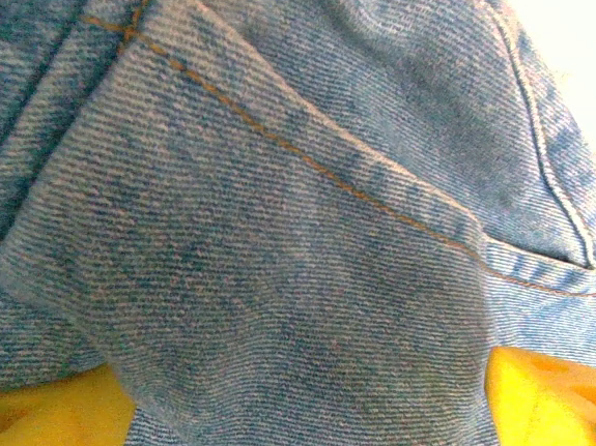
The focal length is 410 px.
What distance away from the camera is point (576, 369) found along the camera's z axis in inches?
3.03

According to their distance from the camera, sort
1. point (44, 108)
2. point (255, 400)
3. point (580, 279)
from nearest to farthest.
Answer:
point (44, 108) < point (255, 400) < point (580, 279)

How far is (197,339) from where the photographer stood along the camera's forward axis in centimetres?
7.9

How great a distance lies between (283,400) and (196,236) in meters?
0.04

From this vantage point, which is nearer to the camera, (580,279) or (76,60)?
(76,60)

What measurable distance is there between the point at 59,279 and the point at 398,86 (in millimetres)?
79

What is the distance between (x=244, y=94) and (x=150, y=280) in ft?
0.13

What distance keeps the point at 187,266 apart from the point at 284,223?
21 millimetres

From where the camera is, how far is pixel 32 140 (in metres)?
0.07

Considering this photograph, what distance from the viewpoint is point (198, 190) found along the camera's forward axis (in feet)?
0.25

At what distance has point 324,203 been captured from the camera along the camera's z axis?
0.284 feet

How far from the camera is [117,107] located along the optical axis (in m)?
0.07

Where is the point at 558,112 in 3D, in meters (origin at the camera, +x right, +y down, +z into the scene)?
(0.068, -0.029, 0.105)

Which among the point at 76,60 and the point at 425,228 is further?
the point at 425,228

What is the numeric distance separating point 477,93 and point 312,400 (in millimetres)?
79

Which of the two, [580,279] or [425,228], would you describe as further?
[580,279]

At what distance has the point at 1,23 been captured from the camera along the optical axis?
0.06 meters

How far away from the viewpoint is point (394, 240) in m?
0.09

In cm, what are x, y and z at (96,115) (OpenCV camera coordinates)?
(-3.4, -1.8, 6.7)

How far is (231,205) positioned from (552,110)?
8.8 cm

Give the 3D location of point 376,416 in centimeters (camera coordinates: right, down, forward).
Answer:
(1.7, 4.3, 8.9)

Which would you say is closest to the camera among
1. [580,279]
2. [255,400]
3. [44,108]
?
[44,108]

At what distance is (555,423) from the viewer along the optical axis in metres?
0.07
